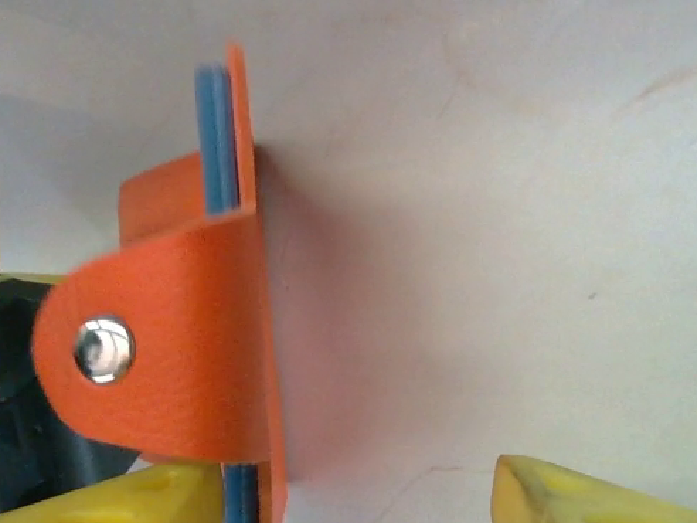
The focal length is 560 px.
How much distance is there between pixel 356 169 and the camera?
143 millimetres

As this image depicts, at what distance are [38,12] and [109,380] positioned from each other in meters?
0.244

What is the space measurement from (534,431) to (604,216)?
0.149ft

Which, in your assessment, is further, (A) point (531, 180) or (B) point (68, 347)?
(A) point (531, 180)

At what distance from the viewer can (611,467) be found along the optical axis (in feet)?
0.338

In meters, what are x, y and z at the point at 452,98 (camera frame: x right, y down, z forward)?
(0.023, -0.036, 0.125)

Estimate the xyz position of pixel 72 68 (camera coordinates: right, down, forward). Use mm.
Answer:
(-118, -83, 241)

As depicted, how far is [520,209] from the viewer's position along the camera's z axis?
11.5 cm

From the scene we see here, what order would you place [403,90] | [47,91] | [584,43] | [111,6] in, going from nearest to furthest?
[584,43] < [403,90] < [111,6] < [47,91]

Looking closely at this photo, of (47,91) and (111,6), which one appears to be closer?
(111,6)

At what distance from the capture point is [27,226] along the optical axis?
0.894 feet

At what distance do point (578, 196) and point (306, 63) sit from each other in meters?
0.083

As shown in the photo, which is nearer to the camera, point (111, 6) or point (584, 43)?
point (584, 43)

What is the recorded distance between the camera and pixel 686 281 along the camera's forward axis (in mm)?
96

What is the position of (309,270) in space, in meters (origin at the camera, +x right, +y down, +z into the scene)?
(-0.011, 0.002, 0.153)

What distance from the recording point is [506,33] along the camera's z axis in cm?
11.7

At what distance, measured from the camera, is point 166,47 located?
19.6 cm

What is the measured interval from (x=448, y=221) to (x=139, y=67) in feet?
0.468

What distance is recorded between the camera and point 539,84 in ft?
0.371

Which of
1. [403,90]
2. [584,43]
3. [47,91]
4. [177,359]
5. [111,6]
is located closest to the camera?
[177,359]

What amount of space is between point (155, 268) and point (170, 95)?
5.11 inches

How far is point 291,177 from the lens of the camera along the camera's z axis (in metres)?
0.157

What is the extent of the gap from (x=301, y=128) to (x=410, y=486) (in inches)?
3.85
